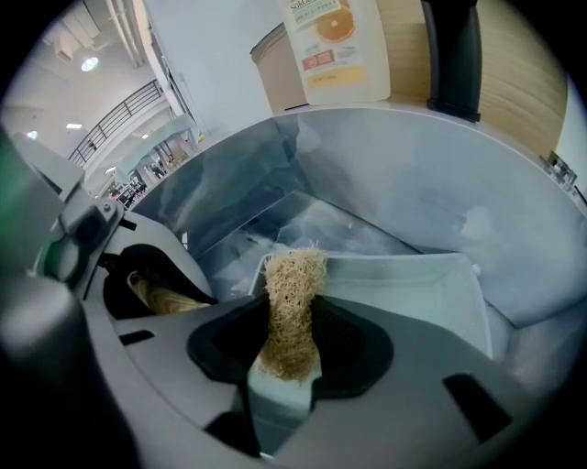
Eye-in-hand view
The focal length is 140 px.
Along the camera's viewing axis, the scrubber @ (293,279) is 98 millimeters out.
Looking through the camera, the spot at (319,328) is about 80 millimeters away.
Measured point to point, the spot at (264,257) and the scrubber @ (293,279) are 50 millimeters apart.
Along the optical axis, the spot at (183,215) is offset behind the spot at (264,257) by 24 millimeters.
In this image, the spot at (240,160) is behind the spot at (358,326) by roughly 125 millimeters.
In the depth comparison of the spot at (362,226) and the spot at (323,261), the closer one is the spot at (323,261).
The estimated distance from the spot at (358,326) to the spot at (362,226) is 145 millimeters.
